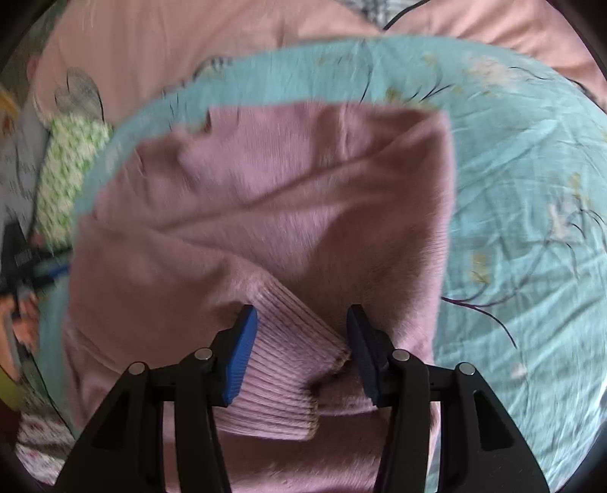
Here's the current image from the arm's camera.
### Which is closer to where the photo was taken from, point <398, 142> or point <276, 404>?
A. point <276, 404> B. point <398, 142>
A

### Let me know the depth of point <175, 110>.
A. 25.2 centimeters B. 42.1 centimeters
A

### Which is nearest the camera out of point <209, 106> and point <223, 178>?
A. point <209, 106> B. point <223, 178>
B

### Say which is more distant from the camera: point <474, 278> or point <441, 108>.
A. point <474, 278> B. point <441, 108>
B

